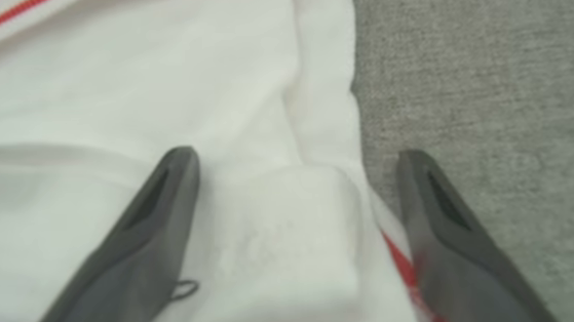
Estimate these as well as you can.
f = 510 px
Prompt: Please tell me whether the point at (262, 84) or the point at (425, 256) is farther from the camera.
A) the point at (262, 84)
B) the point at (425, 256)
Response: A)

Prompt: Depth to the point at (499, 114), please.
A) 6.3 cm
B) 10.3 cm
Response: B)

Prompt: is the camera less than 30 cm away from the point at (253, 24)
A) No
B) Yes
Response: B)

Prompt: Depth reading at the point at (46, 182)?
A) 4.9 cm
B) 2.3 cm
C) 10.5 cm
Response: C)

